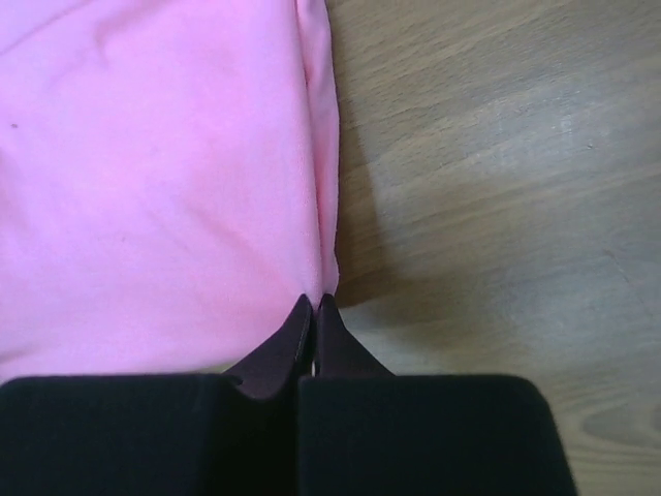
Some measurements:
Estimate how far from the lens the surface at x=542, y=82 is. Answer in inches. Roughly 5.8 in
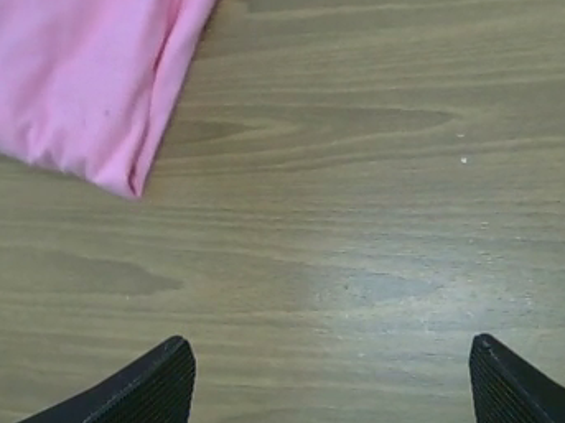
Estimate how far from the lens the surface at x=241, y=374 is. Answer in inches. Roughly 11.7 in
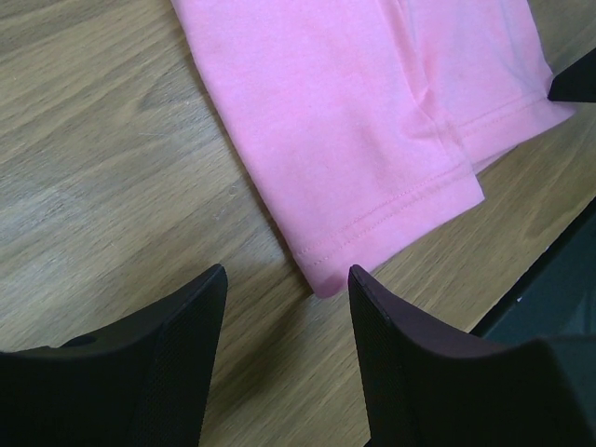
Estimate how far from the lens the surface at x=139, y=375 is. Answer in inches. Roughly 2.8 in
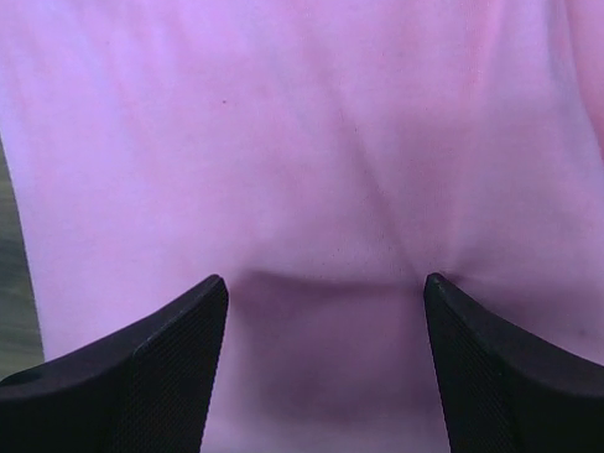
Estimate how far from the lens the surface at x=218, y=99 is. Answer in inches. Roughly 6.5 in
